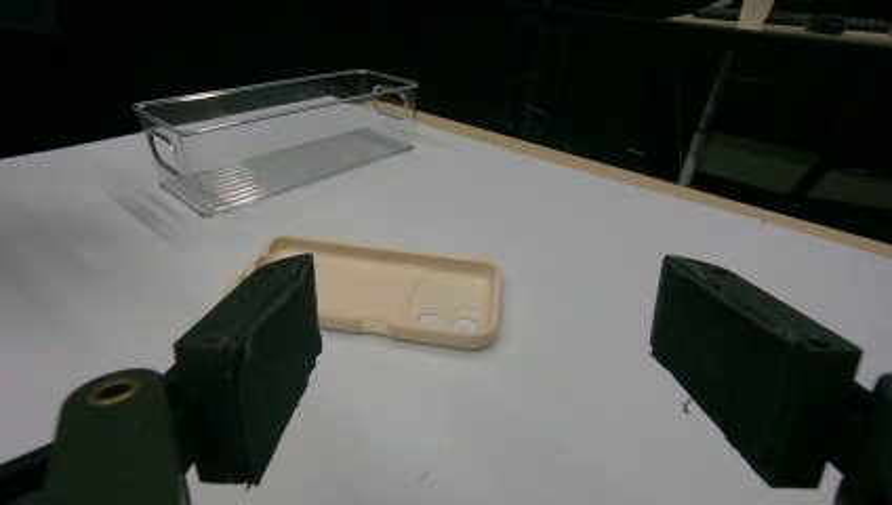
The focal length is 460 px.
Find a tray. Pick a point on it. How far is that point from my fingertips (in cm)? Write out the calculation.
Where the fingertips would meet: pixel (481, 278), depth ≈ 11.2 cm
Tray: pixel (249, 142), depth ≈ 38.0 cm
Forward = object depth - fingertip depth = 38.0 - 11.2 = 26.8 cm
Right of the fingertips ≈ -17.2 cm
Down from the fingertips ≈ -9.8 cm
Distance = √(forward² + right² + down²) = √(26.8² + (-17.2)² + (-9.8)²) = 33.3 cm
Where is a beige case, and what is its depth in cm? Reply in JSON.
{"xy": [400, 295], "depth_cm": 30.0}
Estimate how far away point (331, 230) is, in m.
0.367
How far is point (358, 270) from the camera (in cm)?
32.2
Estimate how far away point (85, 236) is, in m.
0.340
